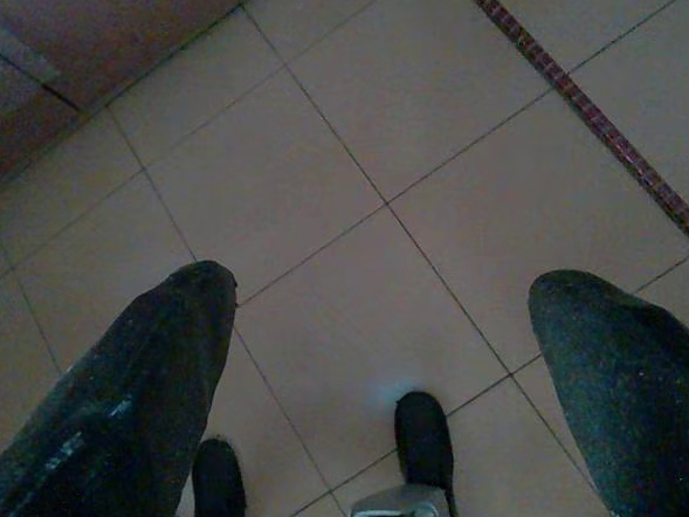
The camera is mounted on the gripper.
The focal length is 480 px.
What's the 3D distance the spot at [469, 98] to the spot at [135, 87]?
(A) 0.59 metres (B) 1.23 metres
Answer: A
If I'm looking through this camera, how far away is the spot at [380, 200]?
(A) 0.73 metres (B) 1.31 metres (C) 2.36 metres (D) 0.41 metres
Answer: A
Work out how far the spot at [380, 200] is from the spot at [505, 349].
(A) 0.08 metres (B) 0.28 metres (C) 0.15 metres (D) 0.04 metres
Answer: B
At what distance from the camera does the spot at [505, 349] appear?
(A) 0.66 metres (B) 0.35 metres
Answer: A
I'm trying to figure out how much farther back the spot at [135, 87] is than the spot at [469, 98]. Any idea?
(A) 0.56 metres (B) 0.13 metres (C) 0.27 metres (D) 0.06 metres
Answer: B
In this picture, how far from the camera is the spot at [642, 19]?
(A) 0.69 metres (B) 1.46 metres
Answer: A
